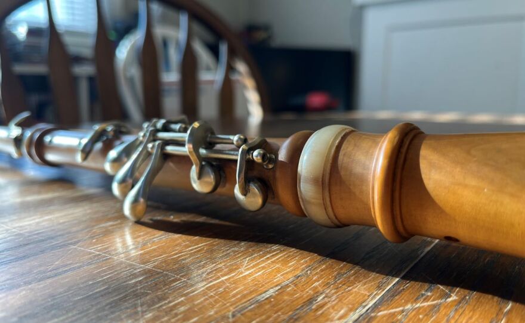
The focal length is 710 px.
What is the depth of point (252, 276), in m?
0.297
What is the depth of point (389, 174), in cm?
29.2
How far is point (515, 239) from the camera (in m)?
0.287
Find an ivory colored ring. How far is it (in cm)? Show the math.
Location: (318, 174)
Opposite edges: (315, 221), (323, 127)
Size in pixels = √((323 − 315)² + (221 − 127)²) = 94 px
Real size ≈ 4.0 cm
Distance from the camera = focal length × real size ÷ size in pixels = 710 × 4.0 ÷ 94 = 30.2 cm
